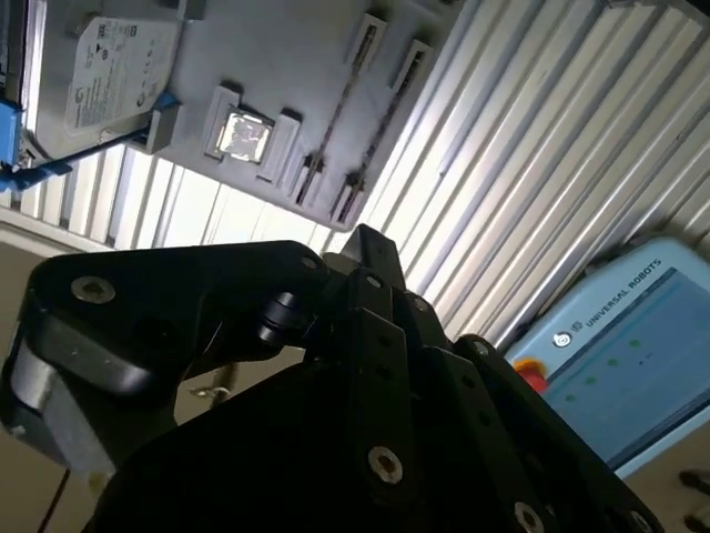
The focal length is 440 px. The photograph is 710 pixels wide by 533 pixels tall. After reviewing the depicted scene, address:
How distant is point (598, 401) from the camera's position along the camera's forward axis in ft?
1.447

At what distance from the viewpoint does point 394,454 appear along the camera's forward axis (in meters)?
0.065

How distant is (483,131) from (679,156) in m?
0.164

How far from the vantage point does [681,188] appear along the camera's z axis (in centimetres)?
36.6

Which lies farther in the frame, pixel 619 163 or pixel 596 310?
pixel 596 310

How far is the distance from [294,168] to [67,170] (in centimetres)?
15.8

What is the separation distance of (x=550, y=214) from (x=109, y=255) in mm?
368

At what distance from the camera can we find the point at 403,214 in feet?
1.240

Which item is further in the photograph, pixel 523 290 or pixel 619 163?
pixel 523 290

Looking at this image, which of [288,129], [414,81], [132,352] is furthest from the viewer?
[288,129]

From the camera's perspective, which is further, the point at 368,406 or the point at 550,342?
the point at 550,342

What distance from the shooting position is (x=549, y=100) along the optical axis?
333 millimetres

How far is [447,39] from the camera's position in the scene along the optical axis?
31.3cm

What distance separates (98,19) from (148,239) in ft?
0.698

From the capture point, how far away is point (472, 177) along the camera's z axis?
36.2 cm

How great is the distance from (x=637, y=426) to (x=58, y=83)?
566 mm

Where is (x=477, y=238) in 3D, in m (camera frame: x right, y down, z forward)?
(0.109, -0.024, 0.389)

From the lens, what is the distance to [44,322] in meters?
0.065

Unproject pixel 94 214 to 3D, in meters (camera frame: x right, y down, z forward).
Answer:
(-0.225, -0.044, 0.378)

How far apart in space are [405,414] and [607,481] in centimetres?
4.4

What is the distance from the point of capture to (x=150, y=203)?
0.373 meters

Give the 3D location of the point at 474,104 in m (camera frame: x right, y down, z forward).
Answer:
(0.092, -0.123, 0.335)

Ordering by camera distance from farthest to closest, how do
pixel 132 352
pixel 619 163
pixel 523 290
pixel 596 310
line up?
1. pixel 523 290
2. pixel 596 310
3. pixel 619 163
4. pixel 132 352
